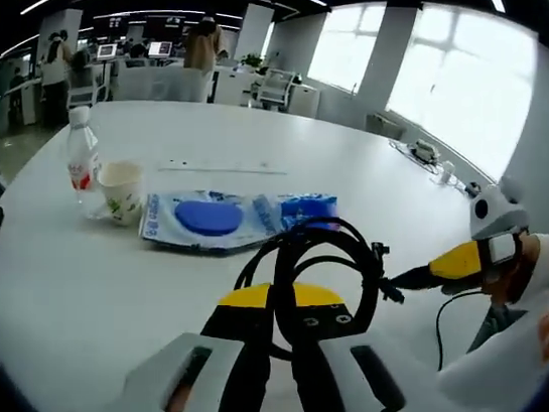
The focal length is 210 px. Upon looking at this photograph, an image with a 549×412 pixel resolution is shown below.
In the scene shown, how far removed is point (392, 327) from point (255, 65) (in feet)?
12.299

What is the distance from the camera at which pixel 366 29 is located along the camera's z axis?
2.346 meters

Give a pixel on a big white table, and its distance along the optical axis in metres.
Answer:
(376,181), 0.639 metres

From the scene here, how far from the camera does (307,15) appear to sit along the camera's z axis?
3582 mm

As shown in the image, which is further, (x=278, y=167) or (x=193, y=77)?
(x=193, y=77)

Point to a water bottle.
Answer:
[82,158]

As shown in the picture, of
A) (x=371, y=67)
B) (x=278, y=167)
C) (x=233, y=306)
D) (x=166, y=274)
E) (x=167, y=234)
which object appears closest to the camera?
(x=233, y=306)

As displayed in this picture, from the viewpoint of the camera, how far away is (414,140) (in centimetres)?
201.4

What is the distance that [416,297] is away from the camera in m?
0.296

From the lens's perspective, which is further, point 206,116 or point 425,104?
point 425,104

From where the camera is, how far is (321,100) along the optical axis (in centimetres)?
133.3

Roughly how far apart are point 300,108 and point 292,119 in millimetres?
2541

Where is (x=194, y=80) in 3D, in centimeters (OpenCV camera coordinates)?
(-41.1, -62.7, 88.8)

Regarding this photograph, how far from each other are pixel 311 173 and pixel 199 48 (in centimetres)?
237.3

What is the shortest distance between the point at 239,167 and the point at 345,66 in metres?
3.607

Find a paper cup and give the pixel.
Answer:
[123, 191]

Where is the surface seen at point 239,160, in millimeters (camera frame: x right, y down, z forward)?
(-88, -111, 514)

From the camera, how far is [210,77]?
224.6 cm

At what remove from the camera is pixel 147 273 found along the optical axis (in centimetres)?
23.2

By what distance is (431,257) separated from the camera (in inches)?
15.59

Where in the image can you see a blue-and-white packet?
(234, 219)
